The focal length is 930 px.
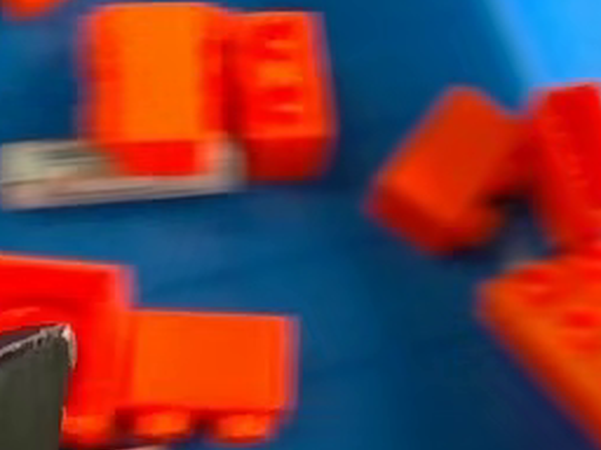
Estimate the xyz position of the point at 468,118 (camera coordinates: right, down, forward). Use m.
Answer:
(0.035, -0.022, 0.200)

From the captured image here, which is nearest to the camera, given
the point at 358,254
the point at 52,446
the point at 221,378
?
the point at 52,446

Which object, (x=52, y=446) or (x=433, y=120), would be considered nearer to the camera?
(x=52, y=446)

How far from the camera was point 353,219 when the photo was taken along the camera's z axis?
7.98 inches

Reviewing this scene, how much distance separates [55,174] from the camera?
7.37 inches

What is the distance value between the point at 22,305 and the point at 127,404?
0.03m

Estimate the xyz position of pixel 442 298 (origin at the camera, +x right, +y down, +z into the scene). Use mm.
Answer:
(30, 16, 196)

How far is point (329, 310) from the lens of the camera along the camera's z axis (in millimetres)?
192

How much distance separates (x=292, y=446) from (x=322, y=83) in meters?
0.09

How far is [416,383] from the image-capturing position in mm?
187

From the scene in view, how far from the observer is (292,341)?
0.19m

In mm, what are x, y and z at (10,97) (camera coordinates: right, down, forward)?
(-64, -28, 208)

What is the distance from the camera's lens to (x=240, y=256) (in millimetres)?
196

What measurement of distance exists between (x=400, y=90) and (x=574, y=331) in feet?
0.24

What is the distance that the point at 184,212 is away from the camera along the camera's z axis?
0.654 feet

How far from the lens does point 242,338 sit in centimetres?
17.2

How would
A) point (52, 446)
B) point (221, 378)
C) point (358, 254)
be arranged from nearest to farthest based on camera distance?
point (52, 446)
point (221, 378)
point (358, 254)

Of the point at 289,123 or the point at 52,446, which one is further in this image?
the point at 289,123

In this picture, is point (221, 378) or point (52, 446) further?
point (221, 378)

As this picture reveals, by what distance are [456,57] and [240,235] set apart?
7.0 cm

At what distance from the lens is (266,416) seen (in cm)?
16.9

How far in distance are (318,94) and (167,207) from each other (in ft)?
0.13

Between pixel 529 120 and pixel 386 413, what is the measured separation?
0.225ft
